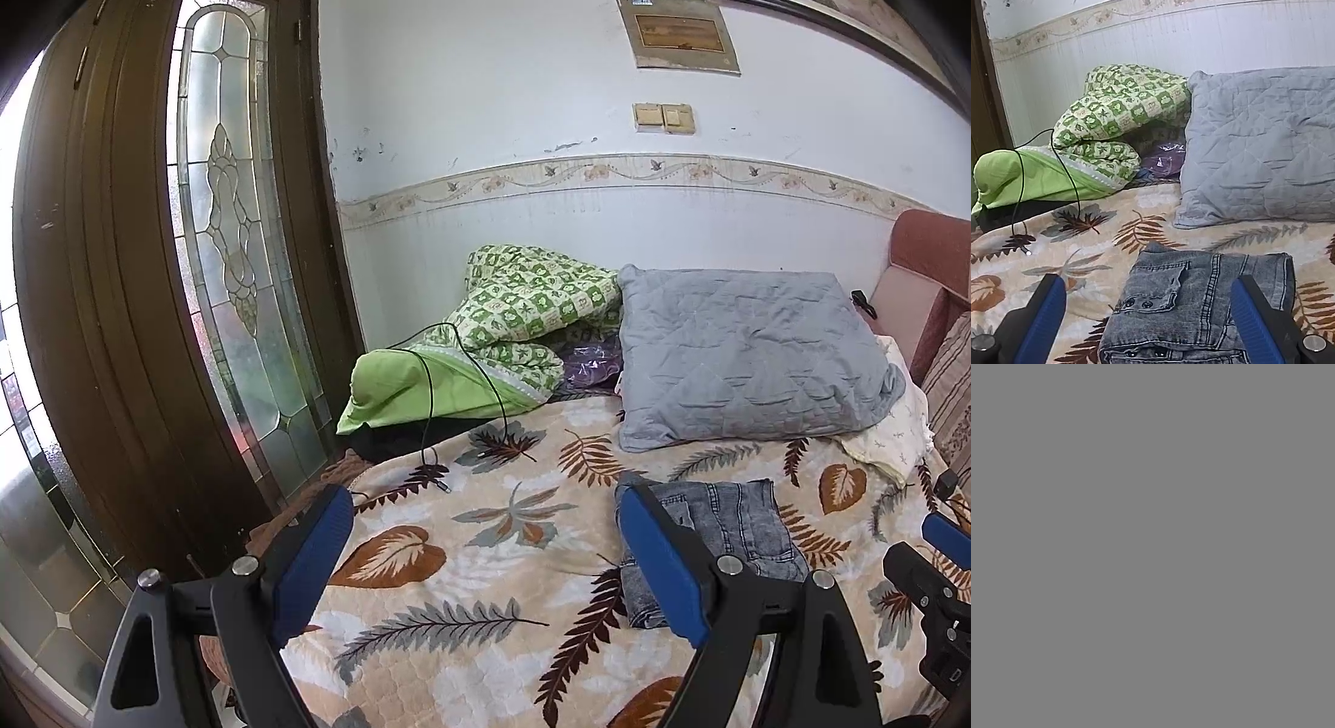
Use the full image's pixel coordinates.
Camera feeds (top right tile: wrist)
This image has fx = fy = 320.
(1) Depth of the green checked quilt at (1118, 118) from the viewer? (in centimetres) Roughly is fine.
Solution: Measured from the camera, the green checked quilt at (1118, 118) is 78 cm away.
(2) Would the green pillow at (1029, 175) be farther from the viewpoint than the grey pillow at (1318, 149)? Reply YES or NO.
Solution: YES
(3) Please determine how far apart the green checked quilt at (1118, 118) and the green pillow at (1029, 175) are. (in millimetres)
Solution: Straight-line distance, the green checked quilt at (1118, 118) to the green pillow at (1029, 175): 260 mm.
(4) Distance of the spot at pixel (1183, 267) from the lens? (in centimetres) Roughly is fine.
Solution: Measured from the camera, the spot at pixel (1183, 267) is 45 cm away.
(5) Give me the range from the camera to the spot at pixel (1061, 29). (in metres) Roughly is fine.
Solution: The z-distance from the camera to the spot at pixel (1061, 29) is 1.11 m.
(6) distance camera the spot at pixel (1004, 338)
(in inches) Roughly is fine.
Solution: The spot at pixel (1004, 338) appears at a camera distance of 3 in.
